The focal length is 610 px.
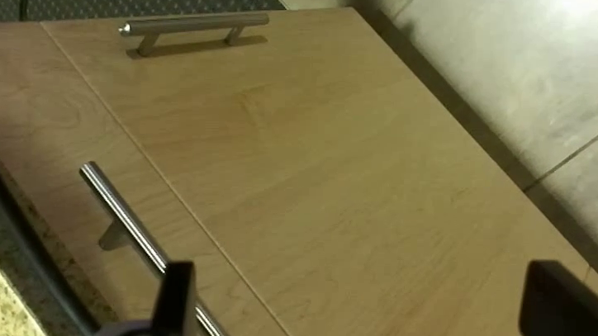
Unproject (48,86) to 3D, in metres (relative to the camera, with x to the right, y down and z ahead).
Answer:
(-0.178, -0.058, 0.423)

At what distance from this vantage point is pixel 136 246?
34.2 centimetres

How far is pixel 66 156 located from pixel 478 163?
0.60 metres

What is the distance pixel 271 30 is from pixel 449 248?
0.32 m

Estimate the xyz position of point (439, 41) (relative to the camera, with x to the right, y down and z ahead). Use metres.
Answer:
(0.219, -0.198, 1.001)

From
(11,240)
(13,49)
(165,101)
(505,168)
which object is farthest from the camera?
(505,168)

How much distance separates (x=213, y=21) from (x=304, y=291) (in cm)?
27.5

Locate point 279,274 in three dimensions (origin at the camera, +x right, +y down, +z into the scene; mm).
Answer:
(-15, 79, 442)

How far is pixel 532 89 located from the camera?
945mm

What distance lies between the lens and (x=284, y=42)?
71.9cm

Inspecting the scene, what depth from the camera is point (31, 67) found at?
16.78 inches

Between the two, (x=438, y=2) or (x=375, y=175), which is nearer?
(x=375, y=175)

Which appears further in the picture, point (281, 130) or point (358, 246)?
point (281, 130)

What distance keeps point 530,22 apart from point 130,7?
2.583 ft

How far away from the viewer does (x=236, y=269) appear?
1.372 feet

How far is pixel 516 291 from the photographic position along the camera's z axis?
65.0cm

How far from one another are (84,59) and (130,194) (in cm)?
13.6

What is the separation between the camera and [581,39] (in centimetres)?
90.3

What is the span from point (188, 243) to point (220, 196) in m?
0.07

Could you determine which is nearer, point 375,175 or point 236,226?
point 236,226

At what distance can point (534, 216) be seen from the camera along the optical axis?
840 millimetres

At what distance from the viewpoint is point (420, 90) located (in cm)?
89.6

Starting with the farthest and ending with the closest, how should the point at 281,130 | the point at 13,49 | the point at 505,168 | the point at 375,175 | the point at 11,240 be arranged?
the point at 505,168 > the point at 375,175 > the point at 281,130 > the point at 13,49 > the point at 11,240
